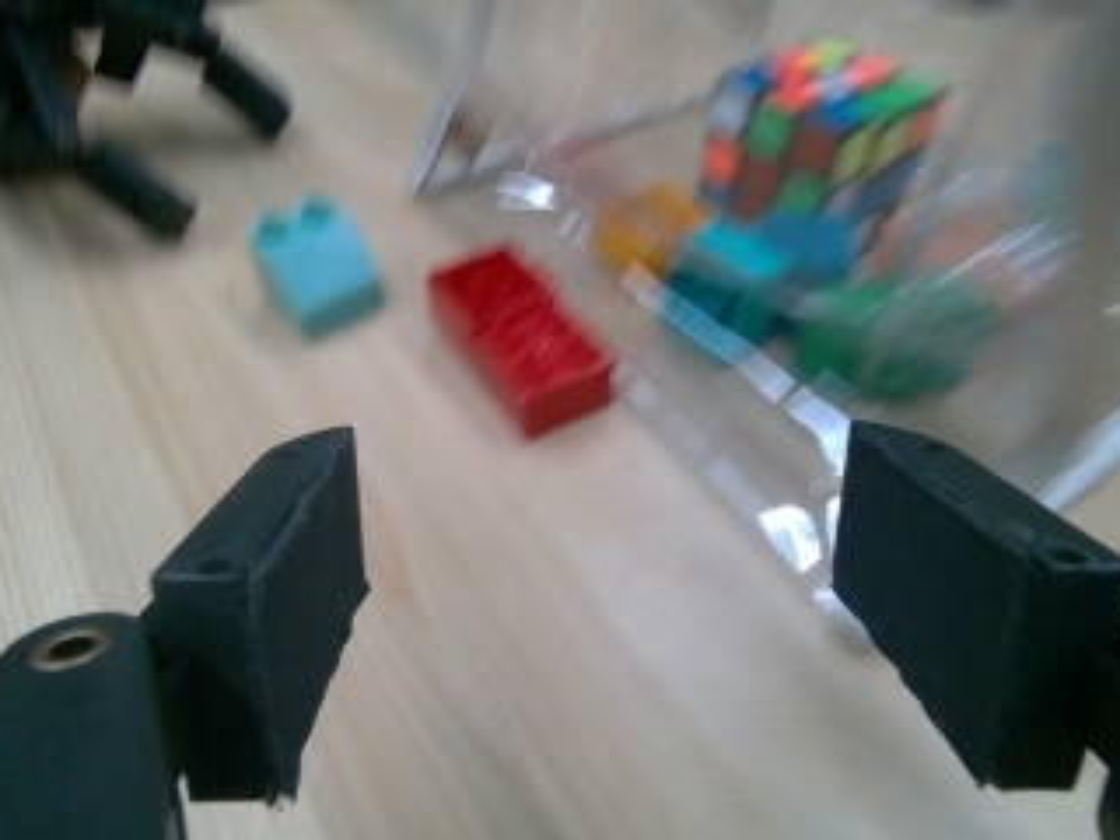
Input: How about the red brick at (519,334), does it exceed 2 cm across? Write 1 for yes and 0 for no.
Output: 1
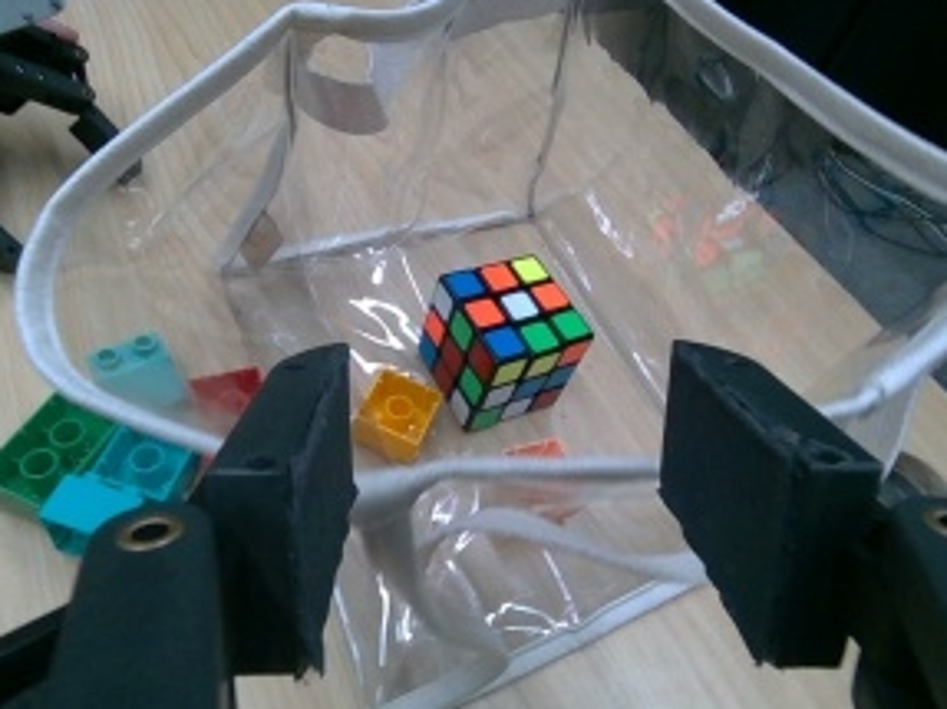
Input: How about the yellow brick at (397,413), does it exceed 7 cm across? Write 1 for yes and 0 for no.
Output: 0
